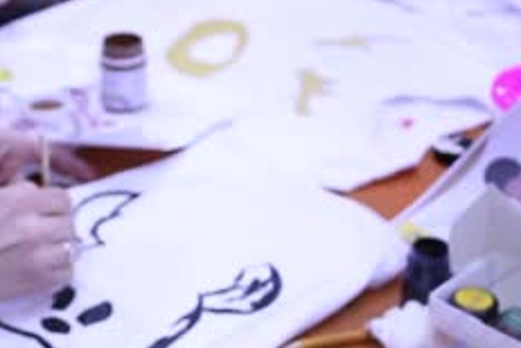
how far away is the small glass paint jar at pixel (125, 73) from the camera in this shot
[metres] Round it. 1.27 m
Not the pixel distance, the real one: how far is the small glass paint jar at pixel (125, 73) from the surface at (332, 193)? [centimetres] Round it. 19 cm
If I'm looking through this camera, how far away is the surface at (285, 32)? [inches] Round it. 54 in
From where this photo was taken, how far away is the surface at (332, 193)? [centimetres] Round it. 117 cm
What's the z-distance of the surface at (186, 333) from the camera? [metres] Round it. 1.05 m
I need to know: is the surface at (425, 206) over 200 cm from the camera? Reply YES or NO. NO
